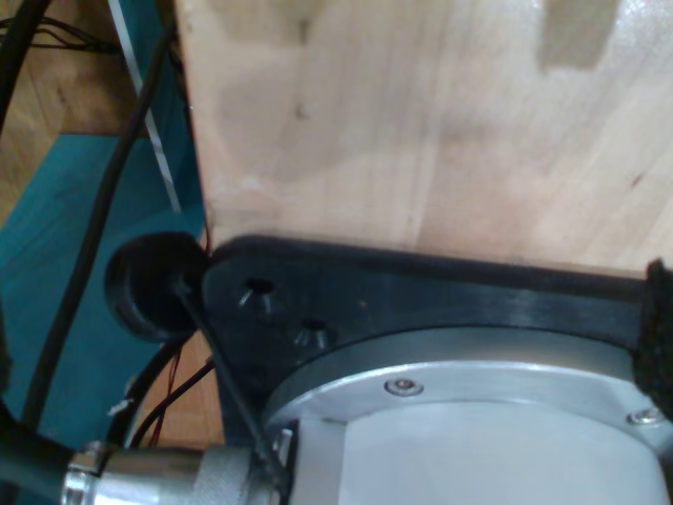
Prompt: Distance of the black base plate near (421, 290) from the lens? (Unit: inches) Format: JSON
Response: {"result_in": 5.0}

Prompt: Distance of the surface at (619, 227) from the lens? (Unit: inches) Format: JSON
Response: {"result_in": 4.6}

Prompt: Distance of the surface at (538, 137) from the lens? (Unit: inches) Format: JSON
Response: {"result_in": 4.0}

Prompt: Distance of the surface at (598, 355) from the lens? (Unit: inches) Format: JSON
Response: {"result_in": 5.1}

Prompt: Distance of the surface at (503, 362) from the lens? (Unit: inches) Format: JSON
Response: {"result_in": 5.0}

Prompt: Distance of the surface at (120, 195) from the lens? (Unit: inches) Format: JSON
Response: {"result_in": 37.7}

